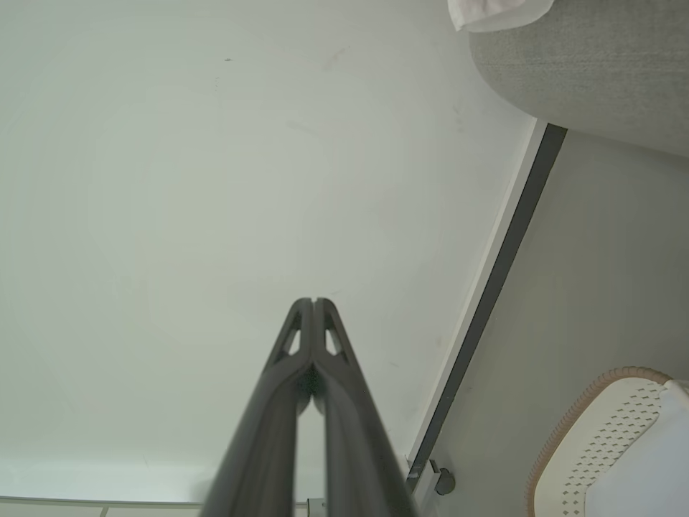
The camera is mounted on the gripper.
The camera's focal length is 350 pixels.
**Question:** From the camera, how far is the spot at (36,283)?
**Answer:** The distance between the lens and the spot at (36,283) is 65.1 centimetres.

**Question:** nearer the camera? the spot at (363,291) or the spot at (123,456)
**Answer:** Comparing how far the spot at (363,291) and the spot at (123,456) are from the camera, the nearer is the spot at (363,291).

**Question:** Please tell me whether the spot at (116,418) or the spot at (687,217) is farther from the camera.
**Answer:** Looking at the spot at (116,418) and the spot at (687,217), the one further back is the spot at (116,418).

